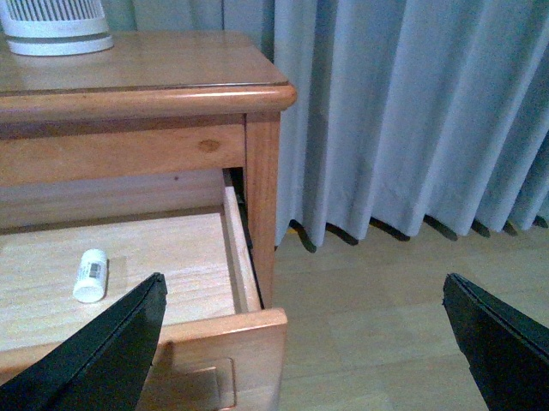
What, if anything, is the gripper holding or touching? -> The gripper does not appear to be holding anything between its jaws.
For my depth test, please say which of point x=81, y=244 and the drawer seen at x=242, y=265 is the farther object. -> point x=81, y=244
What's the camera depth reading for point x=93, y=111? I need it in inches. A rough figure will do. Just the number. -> 12
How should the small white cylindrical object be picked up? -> It should be grasped gently around its sides from above, keeping clear of the surrounding wooden walls.
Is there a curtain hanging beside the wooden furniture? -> Yes, there is.
